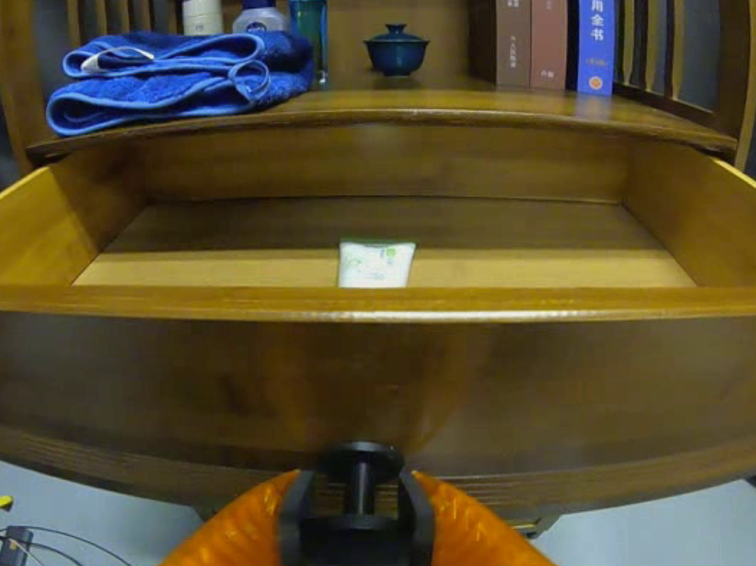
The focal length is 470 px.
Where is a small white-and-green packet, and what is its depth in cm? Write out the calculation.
Location: (375, 263)
Endpoints: (338, 264), (411, 264)
Size in the image = 411 - 338 = 73 px
True size ≈ 4.7 cm
Distance from the camera = focal length × true size / size in the image = 470 × 4.7 / 73 = 30.3 cm
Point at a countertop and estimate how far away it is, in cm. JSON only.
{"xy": [439, 105], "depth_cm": 27.2}
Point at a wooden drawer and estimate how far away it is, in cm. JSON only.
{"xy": [381, 364], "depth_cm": 12.3}
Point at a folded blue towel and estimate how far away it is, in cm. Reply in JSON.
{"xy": [180, 79], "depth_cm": 26.3}
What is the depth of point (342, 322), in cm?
11.6
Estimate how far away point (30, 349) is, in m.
0.13
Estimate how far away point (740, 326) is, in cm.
11.2
